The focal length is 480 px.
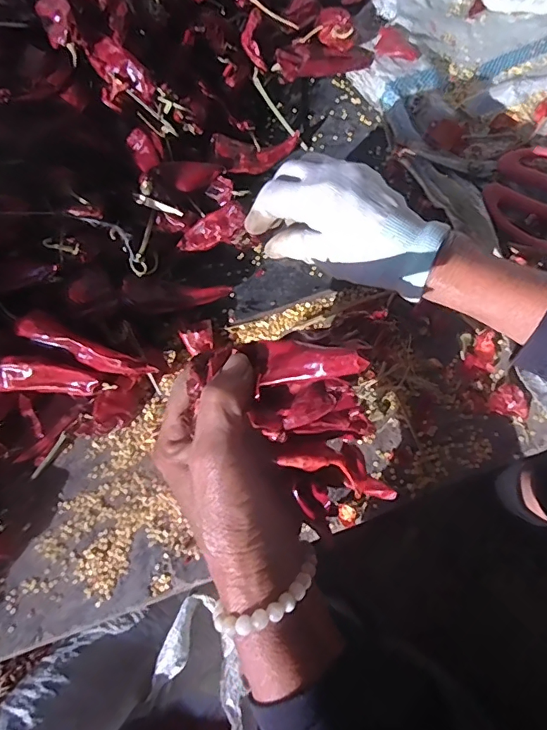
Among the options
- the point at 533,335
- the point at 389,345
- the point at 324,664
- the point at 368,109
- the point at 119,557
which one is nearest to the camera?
the point at 324,664

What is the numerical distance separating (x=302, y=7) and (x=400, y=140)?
0.575 feet

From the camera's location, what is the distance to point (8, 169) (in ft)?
1.219

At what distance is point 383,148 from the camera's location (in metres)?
0.461

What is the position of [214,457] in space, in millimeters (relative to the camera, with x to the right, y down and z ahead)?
(-28, 44, 230)

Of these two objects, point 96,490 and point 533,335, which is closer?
point 533,335

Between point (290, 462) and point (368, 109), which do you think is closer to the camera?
point (290, 462)

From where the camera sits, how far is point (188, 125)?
0.439 m

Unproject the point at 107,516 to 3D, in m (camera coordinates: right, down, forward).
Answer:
(-0.126, 0.115, 0.371)

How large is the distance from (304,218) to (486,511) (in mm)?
641

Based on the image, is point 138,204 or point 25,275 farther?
point 138,204

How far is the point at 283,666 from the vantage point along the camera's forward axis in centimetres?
23.1

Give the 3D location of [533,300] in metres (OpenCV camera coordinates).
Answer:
(0.163, -0.041, 0.295)

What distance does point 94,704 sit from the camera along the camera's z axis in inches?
18.55

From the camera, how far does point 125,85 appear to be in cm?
40.4

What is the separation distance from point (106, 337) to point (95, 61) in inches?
9.50

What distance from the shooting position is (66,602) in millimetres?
350

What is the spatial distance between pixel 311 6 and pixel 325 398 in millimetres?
448

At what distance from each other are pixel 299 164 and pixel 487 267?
0.475 feet

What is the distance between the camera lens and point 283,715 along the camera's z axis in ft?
0.749

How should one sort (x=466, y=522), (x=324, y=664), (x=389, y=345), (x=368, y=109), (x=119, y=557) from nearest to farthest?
(x=324, y=664) < (x=119, y=557) < (x=389, y=345) < (x=368, y=109) < (x=466, y=522)

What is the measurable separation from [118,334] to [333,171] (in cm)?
19.9

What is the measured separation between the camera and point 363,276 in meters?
0.321
